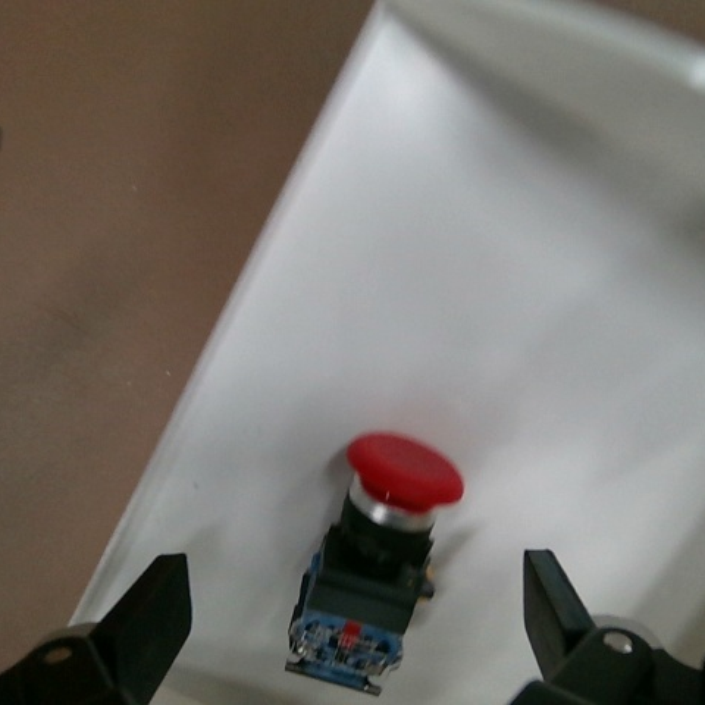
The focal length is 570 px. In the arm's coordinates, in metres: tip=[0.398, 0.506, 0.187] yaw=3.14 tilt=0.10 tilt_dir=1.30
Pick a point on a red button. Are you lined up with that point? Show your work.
Red button: at (403, 475)
Going straight down, the gripper lands at: (362, 520)
Offset right in the image ≈ 0.013 m
Offset up in the image ≈ 0.016 m
Image right, in the arm's axes = (cos(yaw), sin(yaw)) = (cos(3.14), sin(3.14)) = (-1.000, 0.002)
Image up, in the arm's axes = (-sin(yaw), cos(yaw)) = (-0.002, -1.000)
Move = offset right × image right + offset up × image up = 0.013 × (-1.000, 0.002) + 0.016 × (-0.002, -1.000) = (-0.013, -0.016) m
Target = tip + move = (0.398, 0.506) + (-0.013, -0.016) = (0.385, 0.490) m
Length of the move = √((-0.013)² + (-0.016)²) = 0.021 m
Lined up (within 0.02 m)? 0.021 ≥ 0.02, so no
